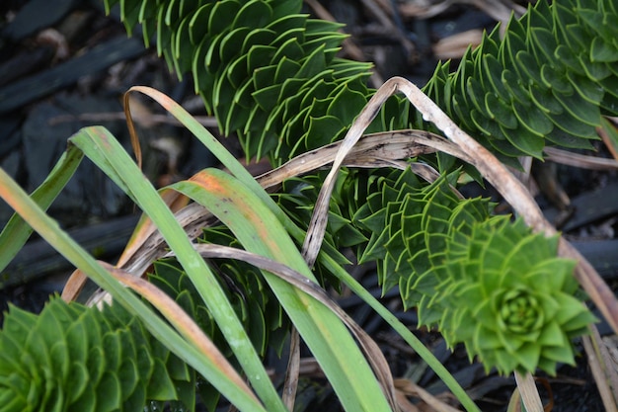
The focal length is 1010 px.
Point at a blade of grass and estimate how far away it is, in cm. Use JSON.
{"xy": [299, 237], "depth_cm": 89.7}
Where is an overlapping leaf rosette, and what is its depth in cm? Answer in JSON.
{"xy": [475, 274], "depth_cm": 70.8}
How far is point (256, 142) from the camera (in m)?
1.012
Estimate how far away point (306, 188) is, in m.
0.923
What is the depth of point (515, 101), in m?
0.868
